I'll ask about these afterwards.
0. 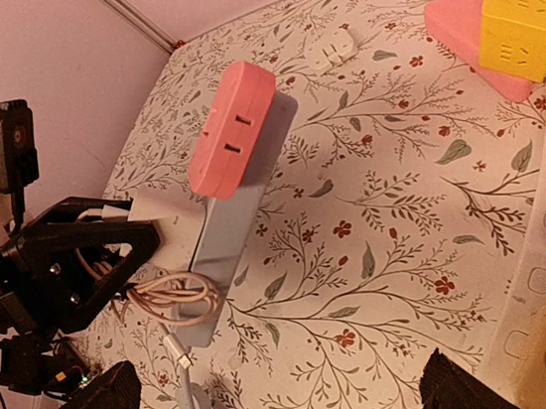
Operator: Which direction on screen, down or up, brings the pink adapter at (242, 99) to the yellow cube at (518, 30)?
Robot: up
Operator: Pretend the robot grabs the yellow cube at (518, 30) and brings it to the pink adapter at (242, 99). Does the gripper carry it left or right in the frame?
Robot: left
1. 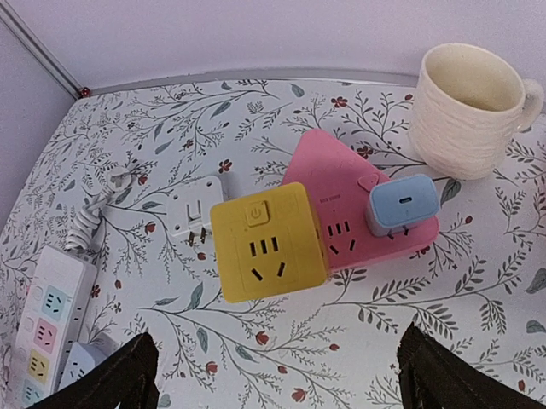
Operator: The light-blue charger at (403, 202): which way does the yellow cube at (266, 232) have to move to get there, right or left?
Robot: right
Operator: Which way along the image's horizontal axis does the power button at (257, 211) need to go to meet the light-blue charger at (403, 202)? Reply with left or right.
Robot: right
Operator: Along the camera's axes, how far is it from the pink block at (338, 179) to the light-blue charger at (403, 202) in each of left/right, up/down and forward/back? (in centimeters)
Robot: 2.7 right; 1.8 down; 5.7 back
